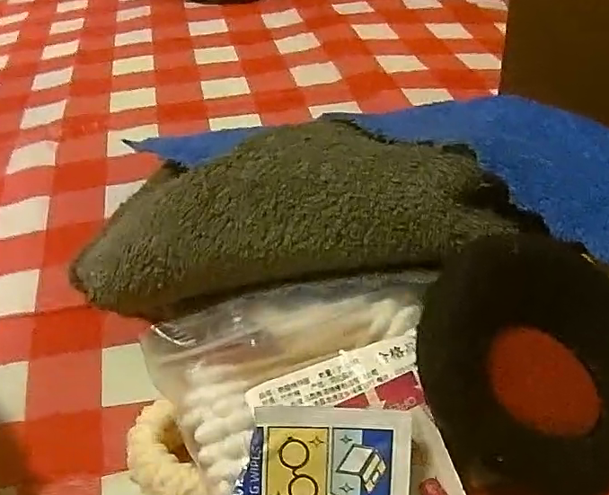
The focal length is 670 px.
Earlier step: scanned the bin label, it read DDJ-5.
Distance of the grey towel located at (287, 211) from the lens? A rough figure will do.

8 inches

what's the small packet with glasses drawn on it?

a lens cleaning wipe

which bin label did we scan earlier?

The bin label scanned earlier was DDJ-5.

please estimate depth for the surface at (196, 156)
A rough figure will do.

11 inches

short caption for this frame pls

Cloths and small packets on a checked tablecloth

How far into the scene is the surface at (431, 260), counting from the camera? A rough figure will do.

8 inches

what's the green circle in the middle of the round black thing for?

The circle is red, not green.

